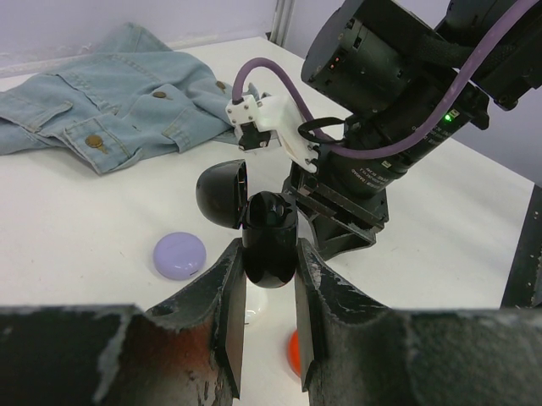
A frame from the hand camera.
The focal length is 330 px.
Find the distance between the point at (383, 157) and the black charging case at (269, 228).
171 mm
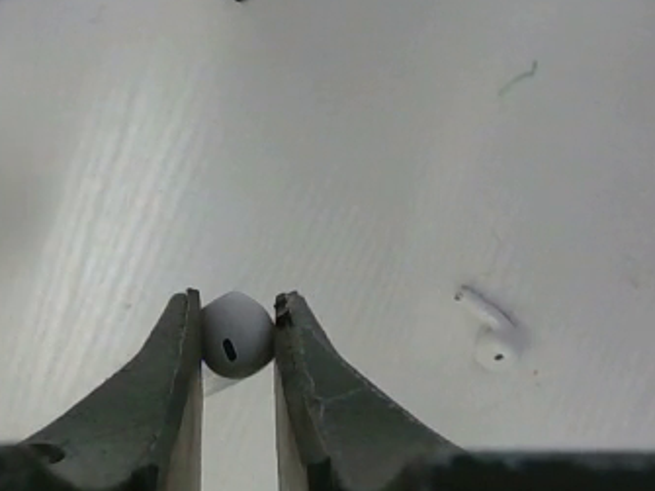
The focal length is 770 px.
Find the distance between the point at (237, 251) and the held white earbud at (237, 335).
158 mm
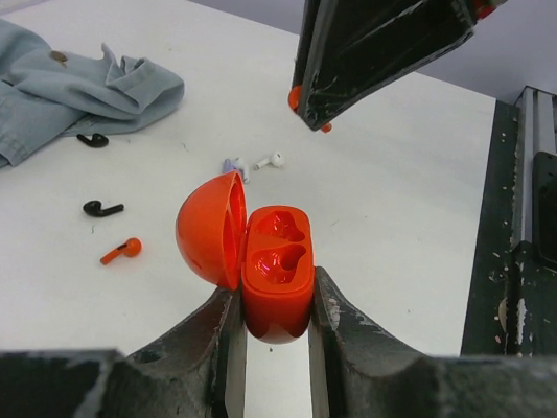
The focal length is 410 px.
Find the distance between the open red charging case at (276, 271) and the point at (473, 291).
292 mm
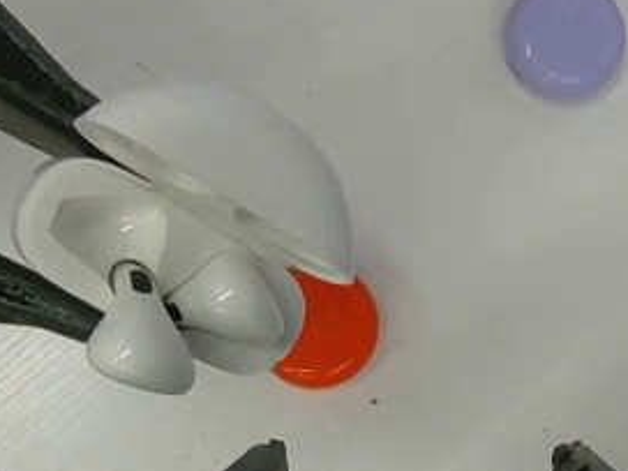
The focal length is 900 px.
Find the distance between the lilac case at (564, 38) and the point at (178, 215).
256 mm
